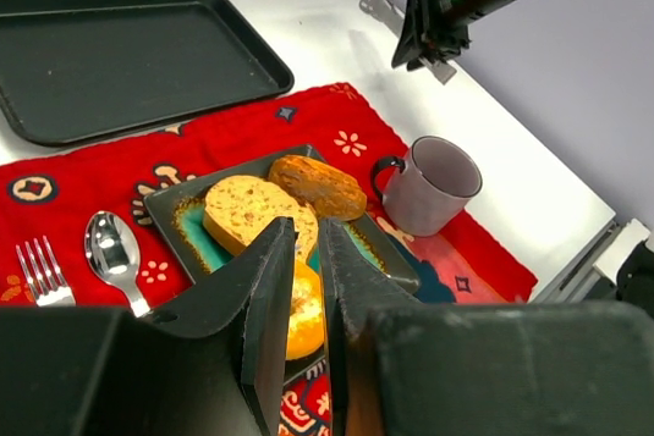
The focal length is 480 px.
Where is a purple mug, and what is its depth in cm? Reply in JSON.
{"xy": [437, 178], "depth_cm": 55.2}
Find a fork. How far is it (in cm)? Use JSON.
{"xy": [45, 281], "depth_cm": 36.5}
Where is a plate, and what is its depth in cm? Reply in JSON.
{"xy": [176, 208], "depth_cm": 44.2}
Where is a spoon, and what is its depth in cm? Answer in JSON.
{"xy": [111, 242], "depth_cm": 39.3}
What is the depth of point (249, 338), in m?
0.074
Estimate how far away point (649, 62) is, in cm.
70.0
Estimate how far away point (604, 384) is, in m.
0.030
